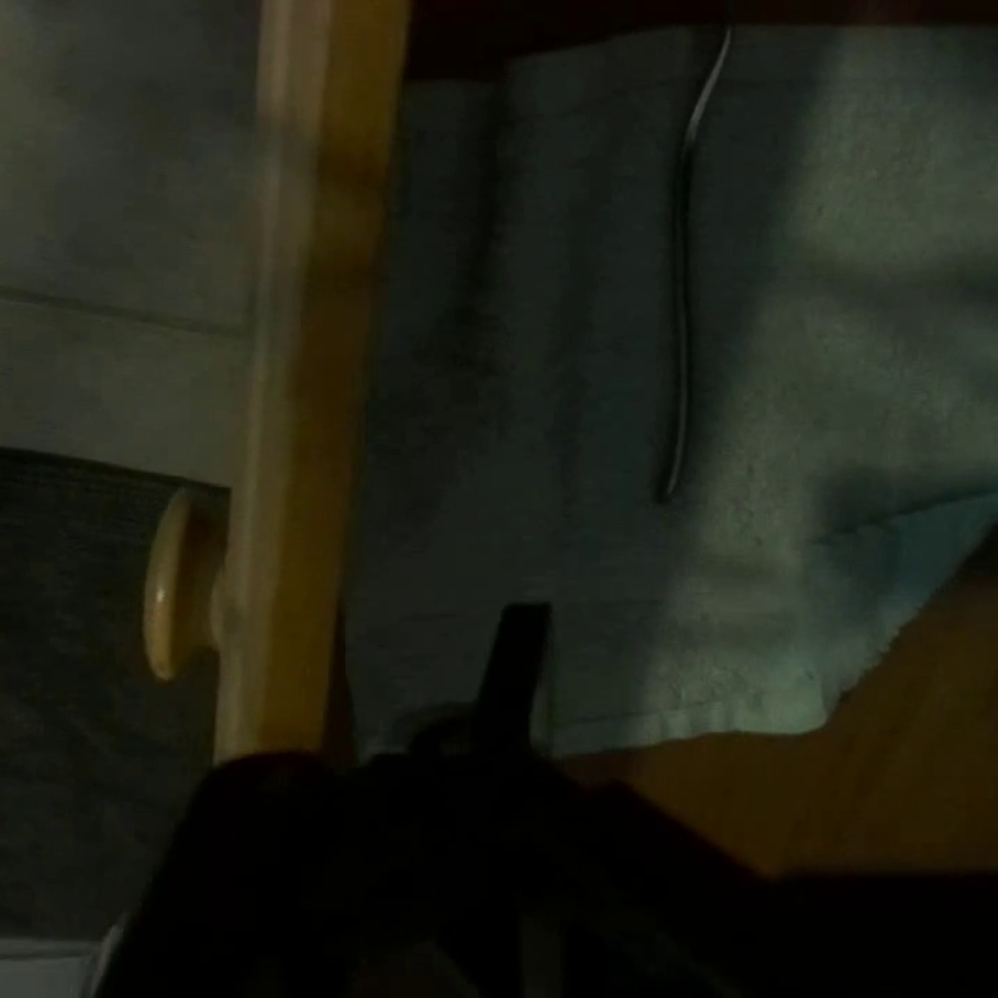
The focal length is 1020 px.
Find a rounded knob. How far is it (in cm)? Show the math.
Location: (180, 618)
Edge pixels: (178, 672), (190, 491)
Apparent span = √((190 − 178)² + (672 − 491)²) = 181 px
Actual span ≈ 4.1 cm
Depth = focal length × actual span / apparent span = 1020 × 4.1 / 181 = 23.1 cm
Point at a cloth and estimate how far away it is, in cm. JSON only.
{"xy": [907, 143], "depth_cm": 28.4}
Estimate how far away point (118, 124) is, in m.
0.801
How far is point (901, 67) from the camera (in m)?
0.275
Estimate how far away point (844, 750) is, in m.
0.401
